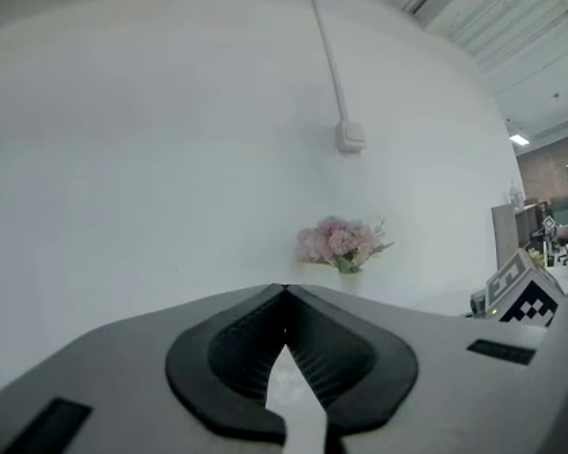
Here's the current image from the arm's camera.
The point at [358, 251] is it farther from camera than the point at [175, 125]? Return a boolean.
False
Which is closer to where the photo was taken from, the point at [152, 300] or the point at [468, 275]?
It looks like the point at [152, 300] is nearer.
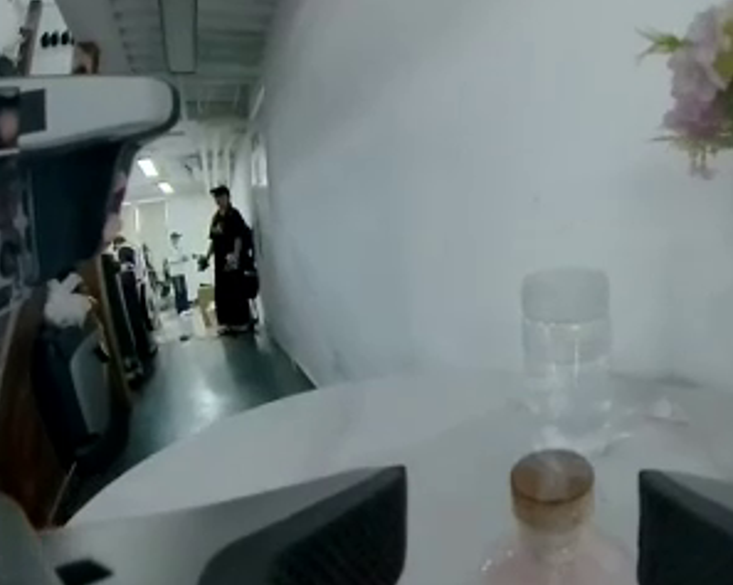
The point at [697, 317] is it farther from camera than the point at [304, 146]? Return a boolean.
False
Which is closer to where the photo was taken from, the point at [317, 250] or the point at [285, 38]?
It looks like the point at [317, 250] is nearer.
